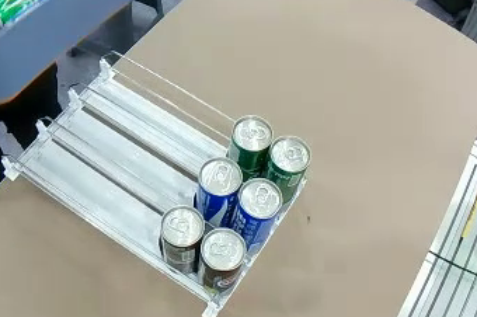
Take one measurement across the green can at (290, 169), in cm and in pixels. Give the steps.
Actual size: about 4.4 cm
Edges: (269, 159), (302, 175)
Size in the image = sqrt((302 - 269)^2 + (175 - 159)^2) = 37 px
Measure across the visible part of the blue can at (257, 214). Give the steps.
Actual size: about 4.7 cm
Edges: (237, 208), (274, 220)
Size in the image = sqrt((274 - 237)^2 + (220 - 208)^2) = 39 px
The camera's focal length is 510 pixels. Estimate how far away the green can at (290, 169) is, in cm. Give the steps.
Distance = focal length * actual size / size in the image = 510 * 4.4 / 37 = 60.6 cm
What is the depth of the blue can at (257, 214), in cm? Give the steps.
Distance = focal length * actual size / size in the image = 510 * 4.7 / 39 = 61.5 cm
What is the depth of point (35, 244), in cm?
68.5
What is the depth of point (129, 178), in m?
0.732
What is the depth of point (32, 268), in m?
0.671
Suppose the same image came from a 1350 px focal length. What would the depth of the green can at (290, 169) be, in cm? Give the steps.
Distance = focal length * actual size / size in the image = 1350 * 4.4 / 37 = 160.5 cm
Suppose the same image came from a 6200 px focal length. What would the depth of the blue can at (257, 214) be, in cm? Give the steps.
Distance = focal length * actual size / size in the image = 6200 * 4.7 / 39 = 747.2 cm
